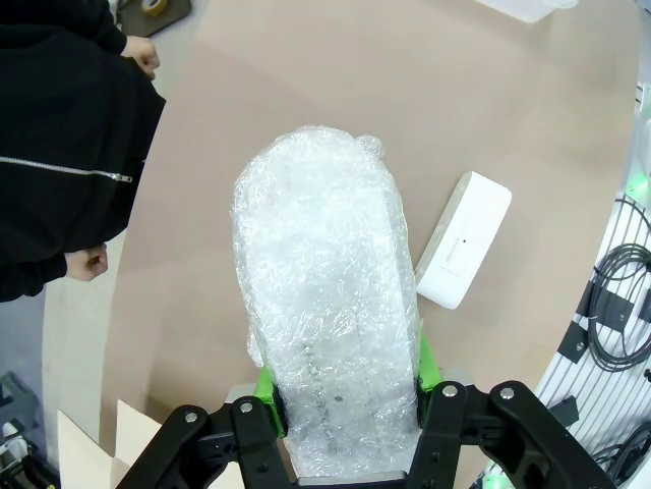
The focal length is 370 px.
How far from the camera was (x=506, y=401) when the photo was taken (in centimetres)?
9.3

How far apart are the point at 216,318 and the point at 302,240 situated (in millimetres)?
387

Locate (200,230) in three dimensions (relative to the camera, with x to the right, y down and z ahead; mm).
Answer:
(-155, -22, 444)

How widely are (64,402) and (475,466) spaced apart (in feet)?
6.881

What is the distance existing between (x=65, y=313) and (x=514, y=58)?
194.7 centimetres

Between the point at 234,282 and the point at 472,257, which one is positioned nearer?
the point at 472,257

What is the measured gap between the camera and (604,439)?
0.554 m

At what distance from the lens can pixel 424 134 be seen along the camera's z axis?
39.7 cm

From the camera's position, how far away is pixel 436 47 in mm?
381

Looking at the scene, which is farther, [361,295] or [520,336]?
[520,336]

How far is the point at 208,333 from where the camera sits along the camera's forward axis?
18.16 inches

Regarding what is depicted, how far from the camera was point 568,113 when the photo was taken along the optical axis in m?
0.369

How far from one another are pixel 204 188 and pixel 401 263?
0.378 metres

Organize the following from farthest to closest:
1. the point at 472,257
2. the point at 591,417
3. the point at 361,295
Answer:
the point at 591,417, the point at 472,257, the point at 361,295

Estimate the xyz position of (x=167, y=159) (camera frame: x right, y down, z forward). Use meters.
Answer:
(-0.205, -0.116, 0.440)

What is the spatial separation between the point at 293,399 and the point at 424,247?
0.325 metres

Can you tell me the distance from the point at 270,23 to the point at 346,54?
0.108 metres

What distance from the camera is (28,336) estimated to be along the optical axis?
155.1 cm

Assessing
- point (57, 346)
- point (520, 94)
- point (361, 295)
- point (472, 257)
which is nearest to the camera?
point (361, 295)

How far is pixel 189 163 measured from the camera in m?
0.436

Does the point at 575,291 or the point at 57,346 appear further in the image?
the point at 57,346

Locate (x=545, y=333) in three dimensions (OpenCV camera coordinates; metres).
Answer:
(0.285, 0.110, 0.407)

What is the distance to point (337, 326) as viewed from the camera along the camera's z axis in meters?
0.110
